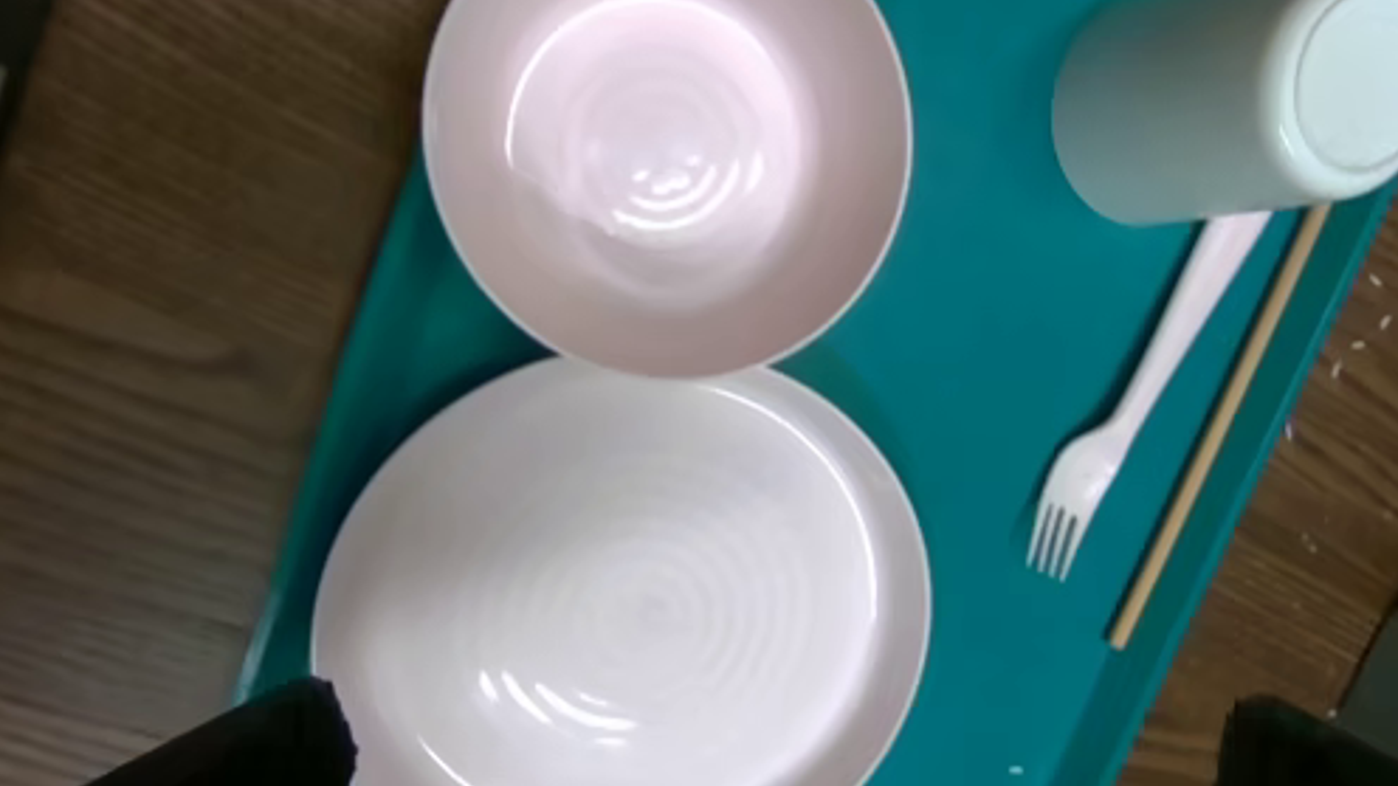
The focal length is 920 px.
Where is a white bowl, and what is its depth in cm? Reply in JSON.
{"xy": [666, 91], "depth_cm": 25.6}
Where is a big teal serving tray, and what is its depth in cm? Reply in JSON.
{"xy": [973, 362], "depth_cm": 30.9}
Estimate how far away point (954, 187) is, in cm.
29.3
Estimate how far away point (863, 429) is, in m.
0.303
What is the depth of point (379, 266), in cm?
24.1
